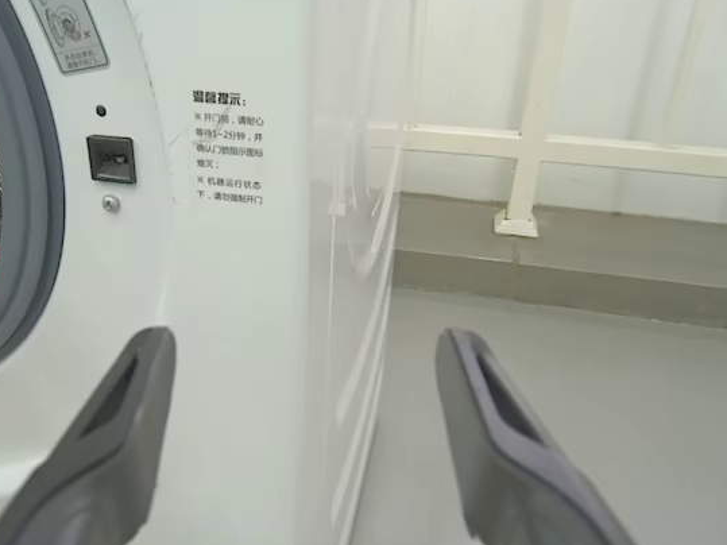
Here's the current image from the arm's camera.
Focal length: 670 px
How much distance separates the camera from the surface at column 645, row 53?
1.052 m
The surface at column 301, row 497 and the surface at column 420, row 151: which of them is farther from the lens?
the surface at column 420, row 151
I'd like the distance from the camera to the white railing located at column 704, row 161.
1.023 m
